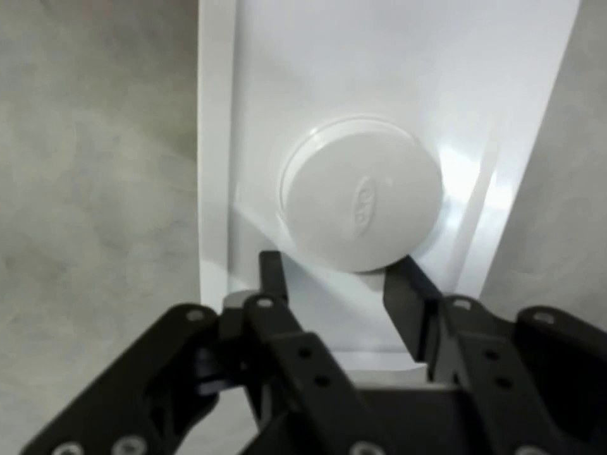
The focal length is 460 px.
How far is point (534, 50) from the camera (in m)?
0.140
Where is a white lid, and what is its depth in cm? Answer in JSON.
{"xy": [362, 181], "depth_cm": 15.0}
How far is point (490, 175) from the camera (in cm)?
16.0
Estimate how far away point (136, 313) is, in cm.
39.1
